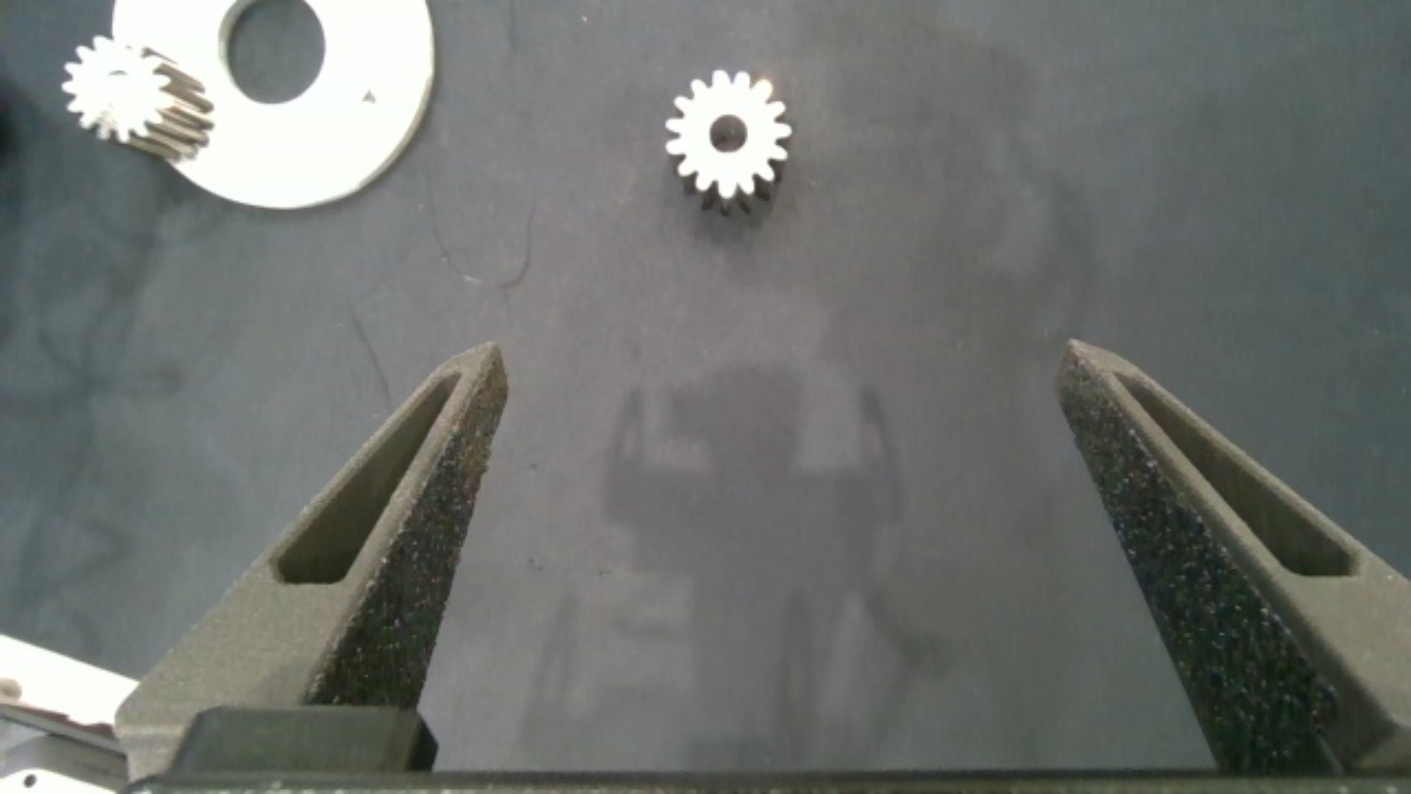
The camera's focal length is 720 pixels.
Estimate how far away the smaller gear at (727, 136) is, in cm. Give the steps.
True size ≈ 5.1 cm
Edge pixels: (703, 202), (749, 78)
Size in the image = √((749 - 703)² + (202 - 78)²) = 132 px
Depth = focal length × true size / size in the image = 720 × 5.1 / 132 = 27.8 cm
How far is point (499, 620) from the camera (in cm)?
32.8
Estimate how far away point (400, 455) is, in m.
0.099
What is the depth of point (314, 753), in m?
0.060
